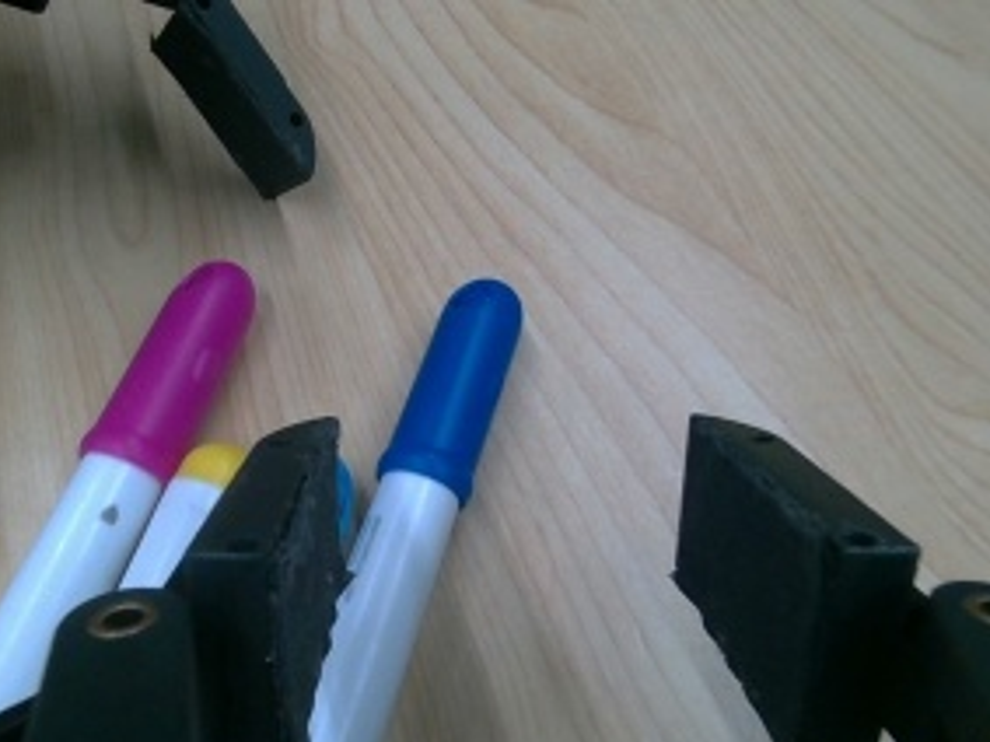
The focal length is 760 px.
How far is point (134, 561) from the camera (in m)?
0.12
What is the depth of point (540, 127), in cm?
19.2
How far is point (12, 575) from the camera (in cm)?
13.2
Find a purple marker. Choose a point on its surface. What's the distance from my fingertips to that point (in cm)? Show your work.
Where the fingertips would meet: at (507, 465), depth: about 11.2 cm
Purple marker: at (134, 446), depth: about 12.7 cm
Ahead = object depth - fingertip depth = 12.7 - 11.2 = 1.5 cm
Right of the fingertips: about -6.1 cm
Down from the fingertips: about -0.2 cm
Straight-line distance = sqrt(ahead^2 + right^2 + down^2) = sqrt(1.5^2 + (-6.1)^2 + (-0.2)^2) = 6.3 cm
